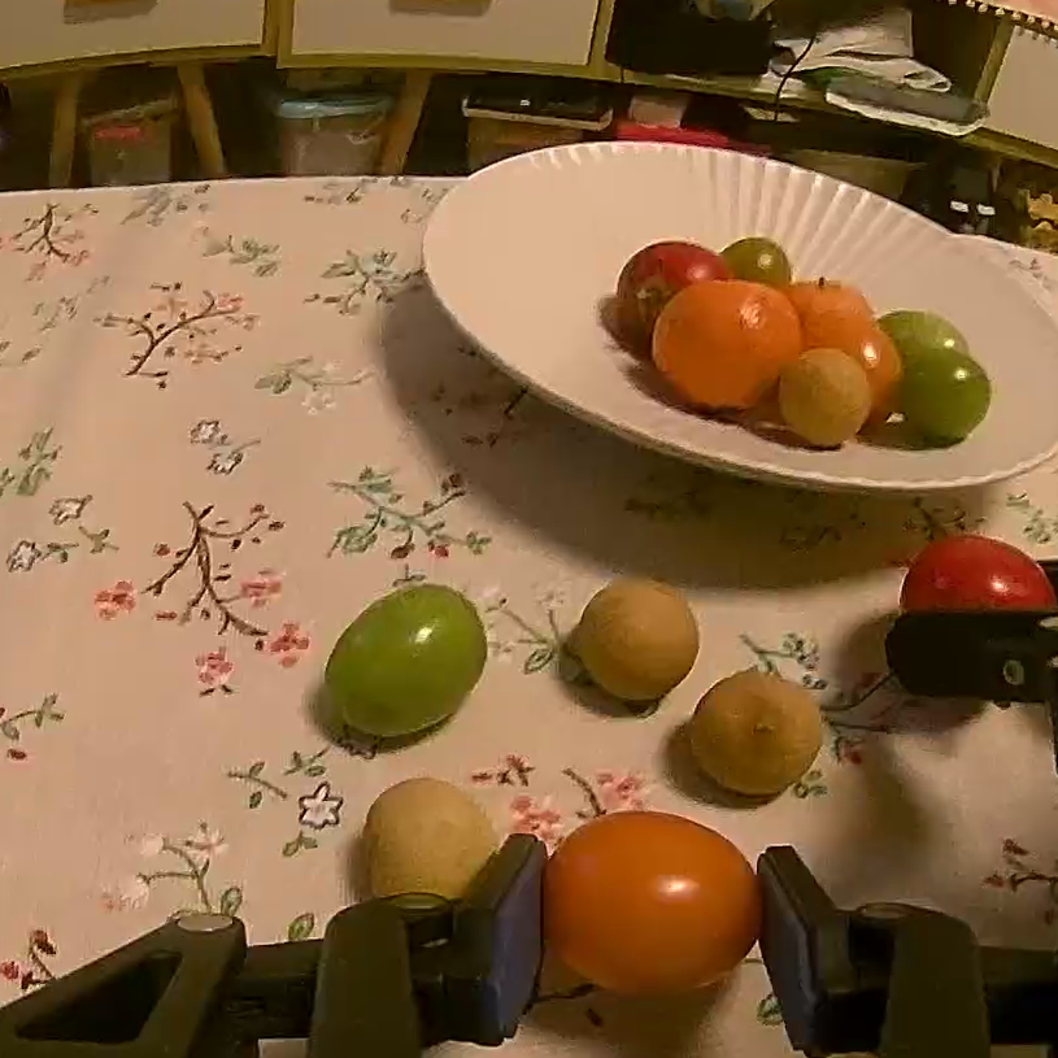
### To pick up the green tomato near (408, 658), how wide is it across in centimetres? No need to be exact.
3

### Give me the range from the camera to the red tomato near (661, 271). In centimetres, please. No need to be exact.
28

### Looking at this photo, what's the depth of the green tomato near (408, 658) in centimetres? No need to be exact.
19

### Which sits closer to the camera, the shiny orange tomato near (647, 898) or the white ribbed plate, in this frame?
shiny orange tomato

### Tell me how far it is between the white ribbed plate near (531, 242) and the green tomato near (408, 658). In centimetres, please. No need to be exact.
18

